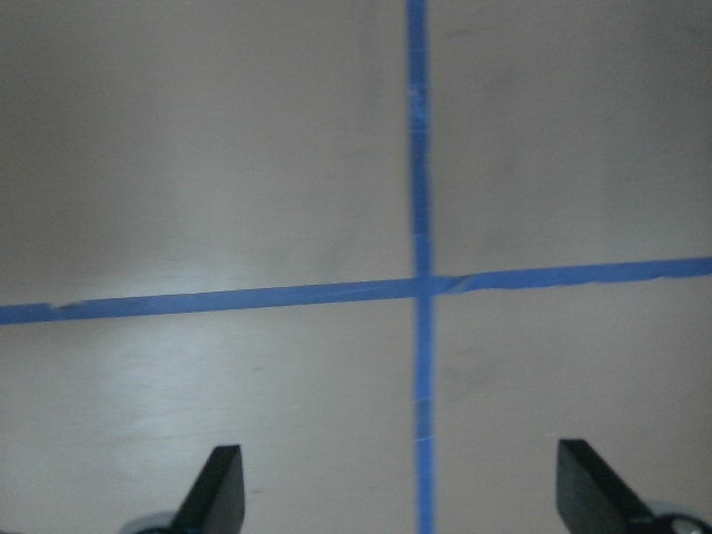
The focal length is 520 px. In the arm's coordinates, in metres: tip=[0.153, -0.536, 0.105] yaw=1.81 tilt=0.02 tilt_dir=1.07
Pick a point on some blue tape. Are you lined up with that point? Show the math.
Blue tape: at (159, 305)
Going straight down, the gripper lands at: (379, 352)
Error right in the picture ≈ -0.113 m
Error up in the picture ≈ 0.029 m
Picture right, in the arm's axes = (cos(yaw), sin(yaw)) = (cos(1.81), sin(1.81)) = (-0.237, 0.972)
Picture up, in the arm's axes = (-sin(yaw), cos(yaw)) = (-0.972, -0.237)
Move = error right * picture right + error up * picture up = -0.113 * (-0.237, 0.972) + 0.029 * (-0.972, -0.237) = (-0.001, -0.117) m
Target = tip + move = (0.153, -0.536) + (-0.001, -0.117) = (0.152, -0.653) m
Distance to move = sqrt((-0.001)^2 + (-0.117)^2) = 0.117 m
Lined up (within 0.02 m)? 0.117 >= 0.02, so no
